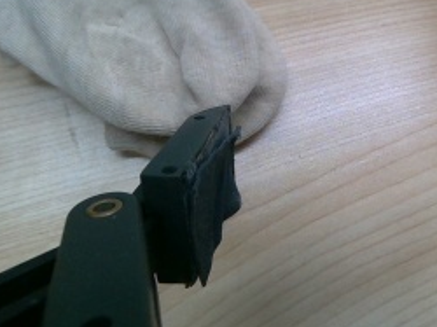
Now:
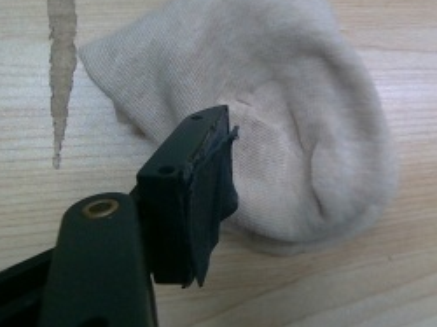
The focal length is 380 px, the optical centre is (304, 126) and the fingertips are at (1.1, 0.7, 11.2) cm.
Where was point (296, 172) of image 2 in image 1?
[173, 76]
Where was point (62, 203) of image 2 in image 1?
out of view
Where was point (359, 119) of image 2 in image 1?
[224, 20]
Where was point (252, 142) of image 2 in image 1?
[126, 55]
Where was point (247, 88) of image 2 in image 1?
[116, 13]
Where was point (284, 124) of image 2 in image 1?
[157, 39]
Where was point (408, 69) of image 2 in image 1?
out of view
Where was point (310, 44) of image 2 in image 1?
out of view
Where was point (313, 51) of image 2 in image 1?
out of view
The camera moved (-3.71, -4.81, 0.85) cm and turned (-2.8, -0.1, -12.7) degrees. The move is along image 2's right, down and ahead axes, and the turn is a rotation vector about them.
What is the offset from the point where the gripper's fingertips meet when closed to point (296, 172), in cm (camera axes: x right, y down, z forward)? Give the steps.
Same point in image 1: (173, 76)
Lens distortion: small
With the camera's turn undone = (173, 76) rotated by (2.8, 0.1, 12.7) degrees = (189, 29)
Parallax in y = 29 - 172 = -143 px
Pixels from centre = 29 - 126 = -97 px
Depth = (focal length * move down - pixels from centre * move ahead) / parallax = (380 * (-4.81) - (-97) * 0.85) / (-143) = (-1827.8 - (-82.45)) / (-143) = -1745.35 / (-143) = 12.2 cm
Right of the camera = (x - centre x) * depth / focal length = (296 - 304) * 12.2 / 380 = -0.3 cm
Down from the camera = (y - centre y) * depth / focal length = (172 - 126) * 12.2 / 380 = 1.5 cm
Offset = (right, down, depth) - fingertips = (-0.3, 1.5, 12.2) - (1.1, 0.7, 11.2) = (-1.4, 0.8, 1.0) cm
Between the fingers? maybe
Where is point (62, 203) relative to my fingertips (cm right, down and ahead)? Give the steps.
Same point in image 1: out of view, so can't triangulate
Depth by eye ~ 12.5 cm
Right of the camera ~ -8.1 cm
Down from the camera ~ 2.6 cm
Offset = (right, down, depth) - fingertips = (-8.1, 2.6, 12.5) - (1.1, 0.7, 11.2) = (-9.2, 1.9, 1.3) cm
Between the fingers? no
